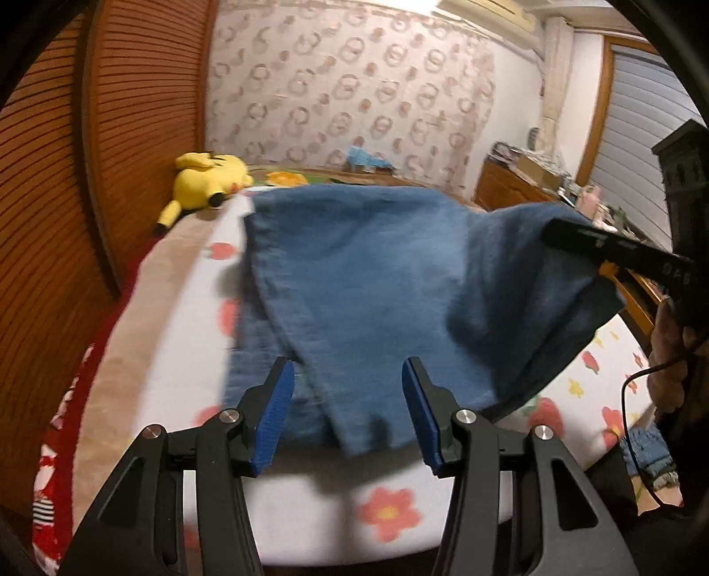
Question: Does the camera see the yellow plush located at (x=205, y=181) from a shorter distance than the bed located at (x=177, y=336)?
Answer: no

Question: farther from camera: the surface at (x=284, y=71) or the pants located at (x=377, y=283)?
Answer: The surface at (x=284, y=71), by depth.

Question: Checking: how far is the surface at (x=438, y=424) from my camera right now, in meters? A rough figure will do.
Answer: Around 0.07 meters.

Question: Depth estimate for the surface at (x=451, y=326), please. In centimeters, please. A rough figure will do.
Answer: About 16 centimeters from the camera.

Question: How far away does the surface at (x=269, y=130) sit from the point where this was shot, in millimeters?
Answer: The surface at (x=269, y=130) sits about 1559 millimeters away.

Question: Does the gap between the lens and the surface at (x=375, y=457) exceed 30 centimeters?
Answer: no

